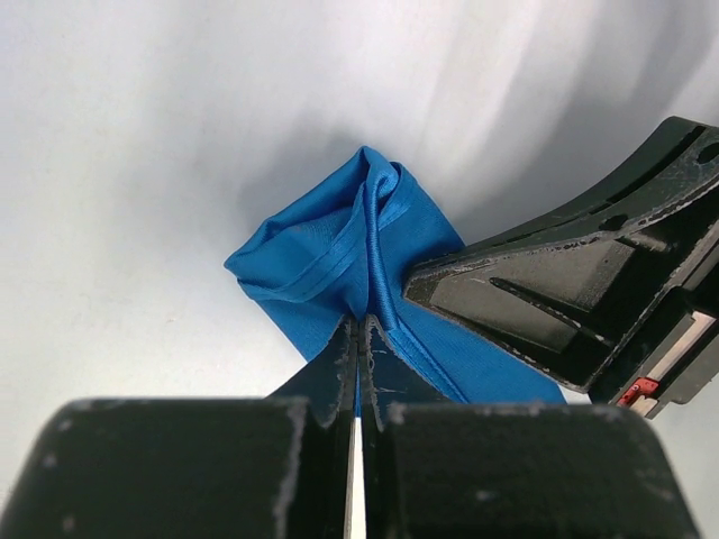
Prompt: Distance, please: fingertips to the cloth at <333, 255>. Round it.
Response: 1 inch.

